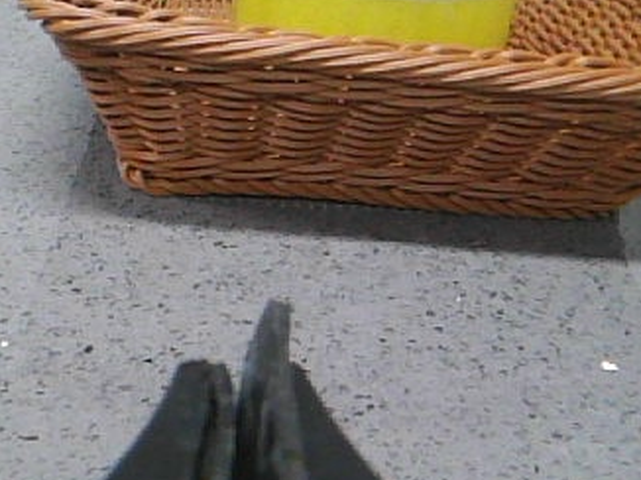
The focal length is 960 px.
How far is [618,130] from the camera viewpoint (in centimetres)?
29.5

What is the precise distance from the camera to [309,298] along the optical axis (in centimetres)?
27.5

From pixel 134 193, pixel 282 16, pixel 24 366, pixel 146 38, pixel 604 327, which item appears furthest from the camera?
pixel 282 16

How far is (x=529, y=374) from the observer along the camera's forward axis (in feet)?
0.846

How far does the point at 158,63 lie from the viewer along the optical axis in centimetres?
26.8

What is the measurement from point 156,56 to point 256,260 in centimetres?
6.8

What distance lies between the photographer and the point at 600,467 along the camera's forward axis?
230 mm

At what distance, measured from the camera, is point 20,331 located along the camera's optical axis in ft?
0.798

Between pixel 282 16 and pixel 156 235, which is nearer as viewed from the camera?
pixel 156 235

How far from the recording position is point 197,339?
0.250 m

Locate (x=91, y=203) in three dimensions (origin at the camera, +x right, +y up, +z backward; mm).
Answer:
(-74, 12, -307)

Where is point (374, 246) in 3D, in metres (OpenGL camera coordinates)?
(0.017, -0.002, -0.307)

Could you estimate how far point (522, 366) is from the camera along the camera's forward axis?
0.260 metres

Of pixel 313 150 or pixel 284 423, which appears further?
pixel 313 150

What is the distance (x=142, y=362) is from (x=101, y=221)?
7.3 centimetres

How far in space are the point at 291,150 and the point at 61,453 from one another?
0.129m

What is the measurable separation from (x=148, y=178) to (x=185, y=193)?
0.013 metres

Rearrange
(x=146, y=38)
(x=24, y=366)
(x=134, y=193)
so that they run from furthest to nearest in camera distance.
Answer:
(x=134, y=193) → (x=146, y=38) → (x=24, y=366)

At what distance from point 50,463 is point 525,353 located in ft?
0.427

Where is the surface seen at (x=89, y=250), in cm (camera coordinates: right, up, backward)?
(-6.8, -0.3, -28.2)

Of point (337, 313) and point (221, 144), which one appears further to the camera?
point (221, 144)

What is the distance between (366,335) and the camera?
0.263 m

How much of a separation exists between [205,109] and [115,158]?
68 mm
